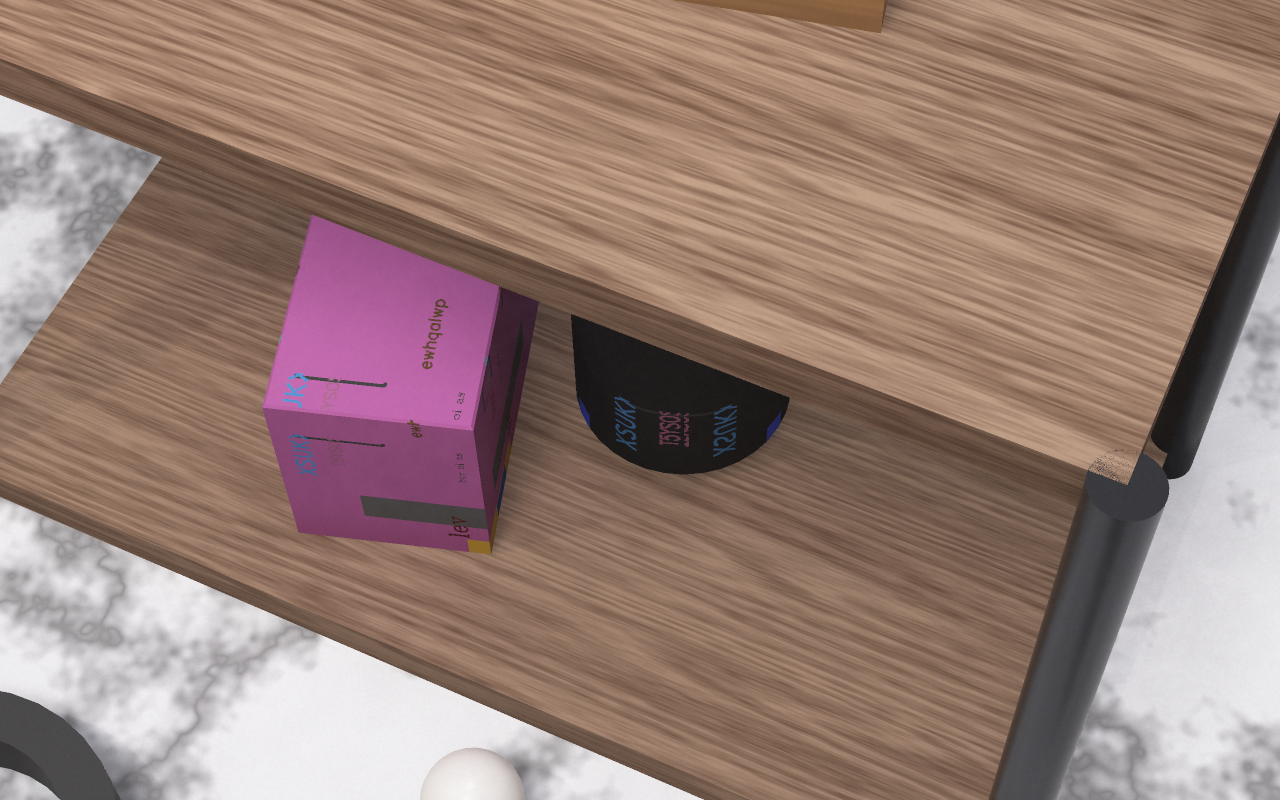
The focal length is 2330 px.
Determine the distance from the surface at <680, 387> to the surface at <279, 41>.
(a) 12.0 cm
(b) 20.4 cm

b

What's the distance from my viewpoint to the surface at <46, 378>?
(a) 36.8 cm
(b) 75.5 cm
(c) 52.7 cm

b

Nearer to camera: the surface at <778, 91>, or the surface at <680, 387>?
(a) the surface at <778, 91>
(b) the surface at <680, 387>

a

